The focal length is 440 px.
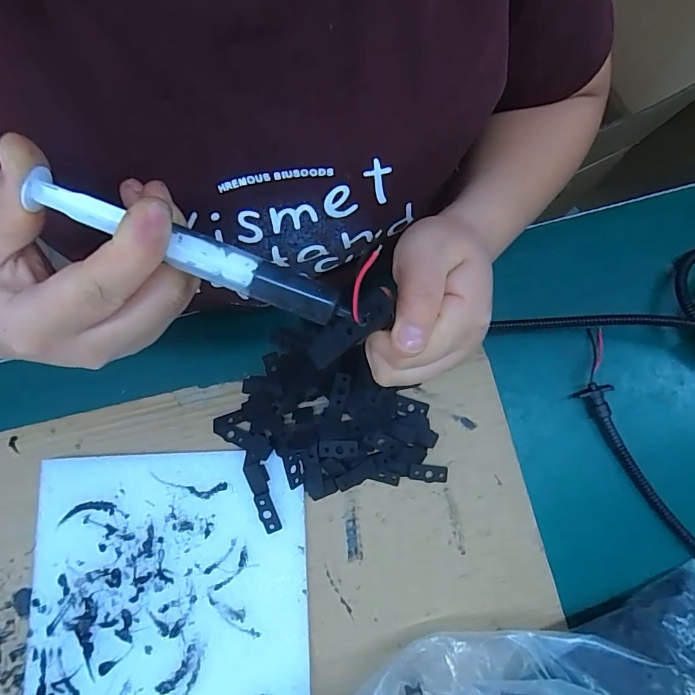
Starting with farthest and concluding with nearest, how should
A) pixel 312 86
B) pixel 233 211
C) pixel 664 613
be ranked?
pixel 664 613 → pixel 233 211 → pixel 312 86

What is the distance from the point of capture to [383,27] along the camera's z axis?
198 mm

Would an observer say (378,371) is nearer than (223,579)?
Yes

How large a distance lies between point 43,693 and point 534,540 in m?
0.363

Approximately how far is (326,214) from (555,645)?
12.15 inches

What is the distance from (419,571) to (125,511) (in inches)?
8.83

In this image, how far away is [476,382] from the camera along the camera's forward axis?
1.155ft

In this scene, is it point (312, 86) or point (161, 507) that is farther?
point (161, 507)

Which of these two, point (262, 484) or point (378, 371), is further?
point (262, 484)

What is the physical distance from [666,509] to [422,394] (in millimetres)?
201

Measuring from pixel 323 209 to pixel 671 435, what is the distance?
12.68 inches

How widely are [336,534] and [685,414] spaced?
11.50 inches

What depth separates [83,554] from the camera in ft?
1.056

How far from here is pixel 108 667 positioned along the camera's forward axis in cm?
30.7

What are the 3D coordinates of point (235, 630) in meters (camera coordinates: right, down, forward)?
(-0.080, 0.201, 0.311)

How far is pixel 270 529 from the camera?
0.323 meters

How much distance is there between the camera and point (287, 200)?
236 millimetres

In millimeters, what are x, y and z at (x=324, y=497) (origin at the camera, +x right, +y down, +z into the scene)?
(-18, 115, 336)

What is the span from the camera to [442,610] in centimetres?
32.2

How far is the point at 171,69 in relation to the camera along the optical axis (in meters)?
0.200

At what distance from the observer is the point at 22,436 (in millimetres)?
350

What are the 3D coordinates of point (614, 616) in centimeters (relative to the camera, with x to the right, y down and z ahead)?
(18.2, 18.4, 30.0)

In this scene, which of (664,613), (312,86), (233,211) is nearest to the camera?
(312,86)
